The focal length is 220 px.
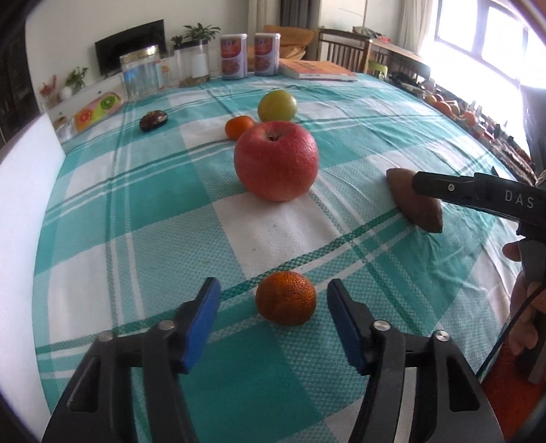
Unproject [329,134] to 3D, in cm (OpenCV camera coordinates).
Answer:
(7.5, -11.4, 26.6)

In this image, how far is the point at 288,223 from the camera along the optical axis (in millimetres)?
167

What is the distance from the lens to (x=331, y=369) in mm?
100

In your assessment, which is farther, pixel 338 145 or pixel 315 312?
pixel 338 145

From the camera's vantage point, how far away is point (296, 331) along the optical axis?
11.5 centimetres

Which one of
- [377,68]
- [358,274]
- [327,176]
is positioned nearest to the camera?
[358,274]

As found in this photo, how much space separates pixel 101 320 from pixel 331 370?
0.502ft

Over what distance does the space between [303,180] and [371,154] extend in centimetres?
14.4

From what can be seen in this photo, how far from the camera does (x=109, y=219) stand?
6.39 inches

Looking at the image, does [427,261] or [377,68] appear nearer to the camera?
[427,261]

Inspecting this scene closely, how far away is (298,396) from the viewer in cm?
9.0

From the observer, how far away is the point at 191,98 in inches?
13.79

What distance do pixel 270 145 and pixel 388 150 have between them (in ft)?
0.646

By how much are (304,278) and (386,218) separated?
108 millimetres

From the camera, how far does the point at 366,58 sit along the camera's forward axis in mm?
1433

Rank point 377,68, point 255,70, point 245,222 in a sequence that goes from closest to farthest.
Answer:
point 245,222 < point 255,70 < point 377,68

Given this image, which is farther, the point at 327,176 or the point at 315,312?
the point at 327,176

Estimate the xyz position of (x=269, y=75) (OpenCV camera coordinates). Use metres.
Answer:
(-0.009, -0.372, 0.469)

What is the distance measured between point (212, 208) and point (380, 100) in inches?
18.27

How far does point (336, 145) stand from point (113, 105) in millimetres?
445

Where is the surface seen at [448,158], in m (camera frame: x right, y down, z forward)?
(0.296, -0.109, 0.272)

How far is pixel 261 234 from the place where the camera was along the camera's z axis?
0.159 meters

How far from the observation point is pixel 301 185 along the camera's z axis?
15.7 cm
